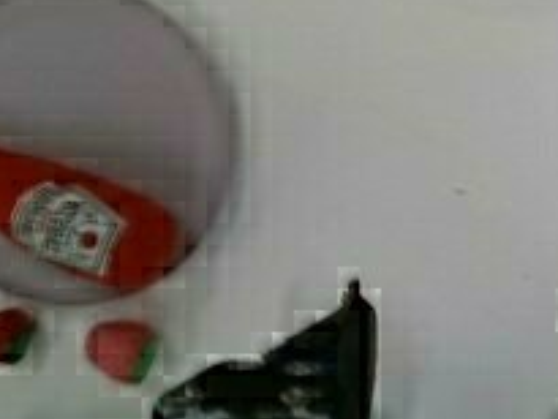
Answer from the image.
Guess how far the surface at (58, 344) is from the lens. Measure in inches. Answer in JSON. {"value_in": 25}
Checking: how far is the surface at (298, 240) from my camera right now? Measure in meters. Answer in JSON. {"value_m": 0.62}
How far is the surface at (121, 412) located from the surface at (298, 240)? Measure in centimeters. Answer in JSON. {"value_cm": 17}
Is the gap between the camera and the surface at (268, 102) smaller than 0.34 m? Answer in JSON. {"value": false}
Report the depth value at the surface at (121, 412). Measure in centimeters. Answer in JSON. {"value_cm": 63}
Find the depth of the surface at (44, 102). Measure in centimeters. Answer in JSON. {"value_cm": 64}
